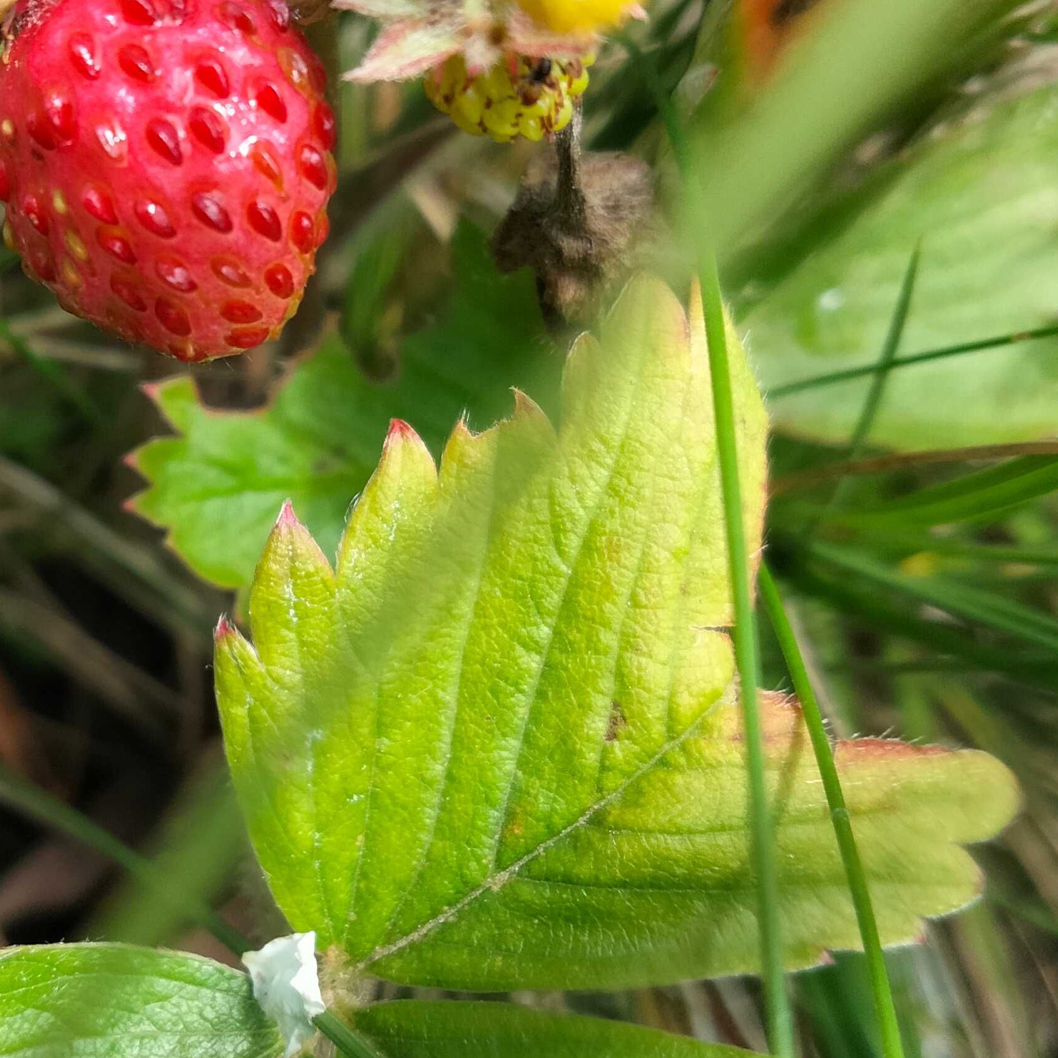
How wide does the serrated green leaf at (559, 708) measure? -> 1.0 inches.
